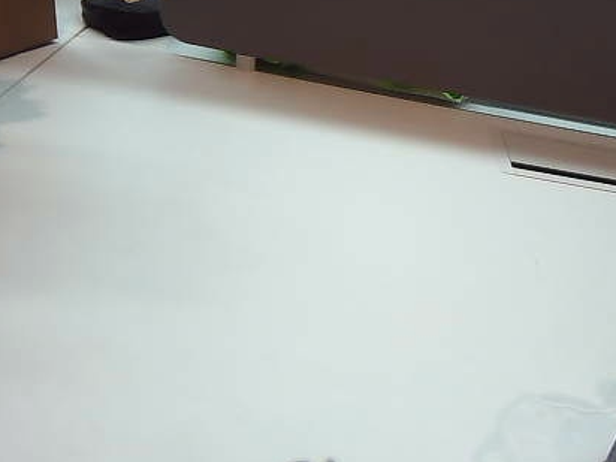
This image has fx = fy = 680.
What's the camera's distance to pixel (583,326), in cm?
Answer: 50.8 cm
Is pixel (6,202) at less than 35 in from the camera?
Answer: yep
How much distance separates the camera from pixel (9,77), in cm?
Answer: 72.8 cm
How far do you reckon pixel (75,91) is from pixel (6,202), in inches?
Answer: 8.3 in
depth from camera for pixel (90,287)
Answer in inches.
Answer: 18.9 in
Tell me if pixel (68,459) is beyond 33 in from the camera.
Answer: nope
